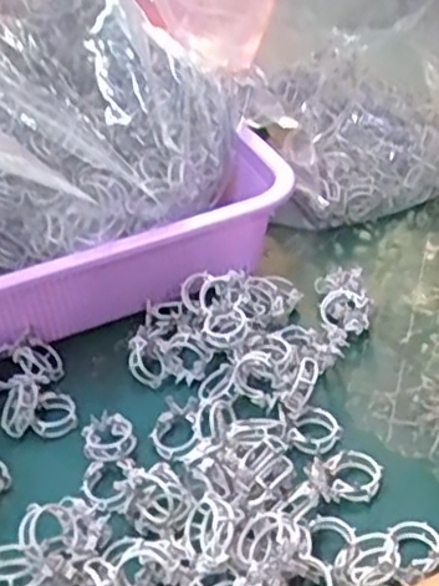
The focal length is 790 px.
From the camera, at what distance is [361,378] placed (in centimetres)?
43.3

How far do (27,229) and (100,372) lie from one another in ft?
0.300

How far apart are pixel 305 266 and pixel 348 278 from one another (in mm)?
56

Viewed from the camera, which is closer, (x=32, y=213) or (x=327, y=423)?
(x=327, y=423)

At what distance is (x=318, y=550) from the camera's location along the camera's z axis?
0.359m

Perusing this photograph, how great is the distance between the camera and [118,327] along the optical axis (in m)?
0.488

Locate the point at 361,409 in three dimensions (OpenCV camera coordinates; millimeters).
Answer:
(76, 62, 416)

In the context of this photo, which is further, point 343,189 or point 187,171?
point 343,189

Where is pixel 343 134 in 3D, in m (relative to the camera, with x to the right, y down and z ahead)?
(0.082, -0.104, 0.514)

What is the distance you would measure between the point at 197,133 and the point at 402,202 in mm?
168

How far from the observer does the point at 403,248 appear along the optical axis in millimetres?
522

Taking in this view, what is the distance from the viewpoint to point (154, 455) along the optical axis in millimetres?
412

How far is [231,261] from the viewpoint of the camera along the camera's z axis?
487 mm

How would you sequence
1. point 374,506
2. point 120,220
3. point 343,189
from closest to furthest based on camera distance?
1. point 374,506
2. point 120,220
3. point 343,189

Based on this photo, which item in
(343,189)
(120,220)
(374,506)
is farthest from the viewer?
(343,189)

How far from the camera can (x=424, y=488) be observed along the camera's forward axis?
1.224 feet

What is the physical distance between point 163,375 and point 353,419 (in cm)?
10.9

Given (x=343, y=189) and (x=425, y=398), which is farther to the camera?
(x=343, y=189)

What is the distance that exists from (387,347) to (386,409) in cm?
4.9

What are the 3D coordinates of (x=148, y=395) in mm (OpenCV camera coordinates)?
(-39, 56, 442)

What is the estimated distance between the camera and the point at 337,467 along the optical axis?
384mm

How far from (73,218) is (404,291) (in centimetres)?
20.6

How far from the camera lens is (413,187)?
1.814ft
